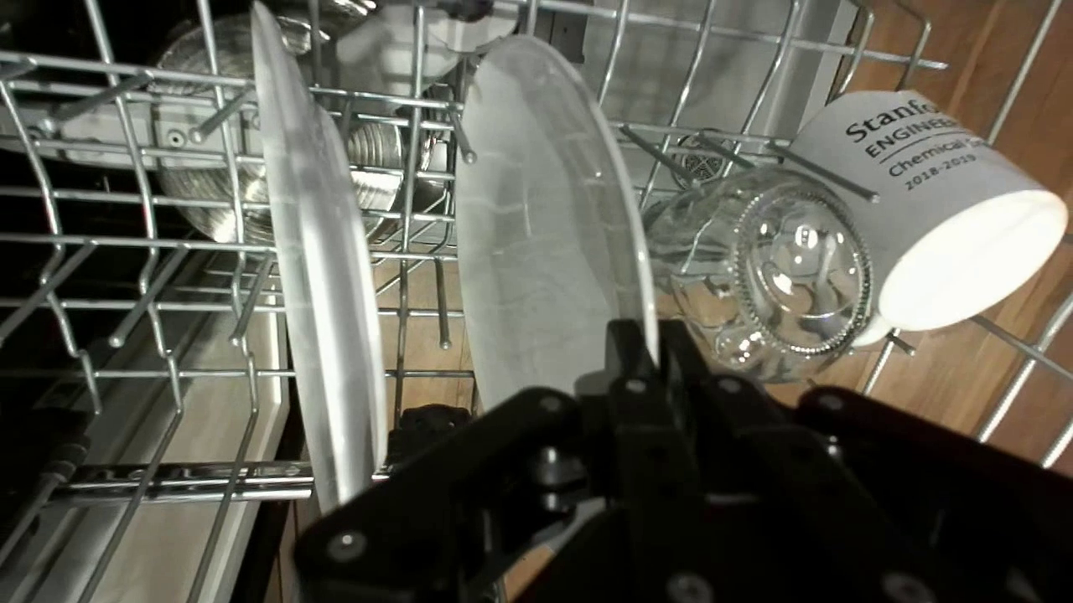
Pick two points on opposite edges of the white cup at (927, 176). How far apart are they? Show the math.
Actual span: about 11.1 cm
Edges: (899, 92), (973, 314)
Span in pixels = sqrt((973 - 899)^2 + (314 - 92)^2) = 234 px
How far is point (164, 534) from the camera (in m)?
0.451
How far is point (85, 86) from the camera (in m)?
0.269
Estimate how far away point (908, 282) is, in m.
0.267
